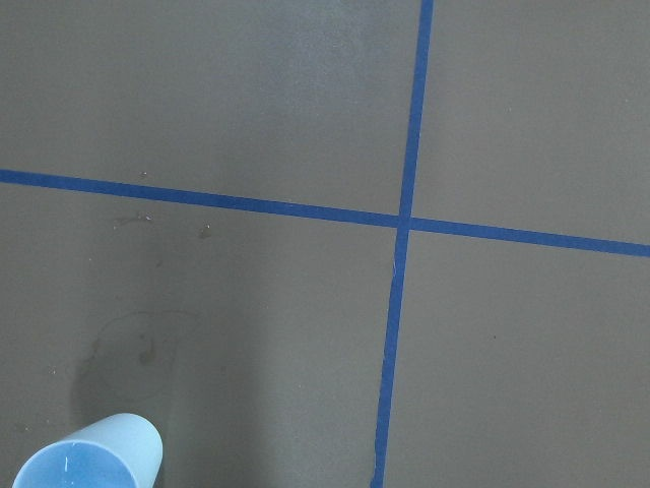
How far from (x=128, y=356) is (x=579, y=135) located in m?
0.40

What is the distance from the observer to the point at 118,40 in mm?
365

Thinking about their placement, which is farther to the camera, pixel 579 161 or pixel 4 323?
pixel 579 161

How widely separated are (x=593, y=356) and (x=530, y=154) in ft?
0.56

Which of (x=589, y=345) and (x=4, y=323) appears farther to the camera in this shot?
(x=589, y=345)

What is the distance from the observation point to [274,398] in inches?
14.33

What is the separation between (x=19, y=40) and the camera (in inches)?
14.20

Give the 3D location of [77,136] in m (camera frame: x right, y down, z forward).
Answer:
(-0.191, -0.081, 0.361)

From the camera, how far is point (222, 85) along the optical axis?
0.37 meters

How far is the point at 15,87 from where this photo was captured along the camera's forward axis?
1.180 feet

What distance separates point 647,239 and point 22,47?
521 millimetres

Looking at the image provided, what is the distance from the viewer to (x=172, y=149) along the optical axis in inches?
14.35

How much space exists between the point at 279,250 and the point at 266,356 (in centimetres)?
8.3

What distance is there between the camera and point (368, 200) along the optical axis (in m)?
0.37

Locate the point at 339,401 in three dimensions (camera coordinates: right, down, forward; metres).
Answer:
(0.011, 0.124, 0.367)

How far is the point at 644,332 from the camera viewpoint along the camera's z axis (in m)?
0.38

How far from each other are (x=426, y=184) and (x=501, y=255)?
83 mm

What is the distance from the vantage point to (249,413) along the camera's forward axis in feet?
1.19

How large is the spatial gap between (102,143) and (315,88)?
0.561ft

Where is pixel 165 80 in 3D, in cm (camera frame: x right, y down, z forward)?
(-12.5, -12.6, 36.6)
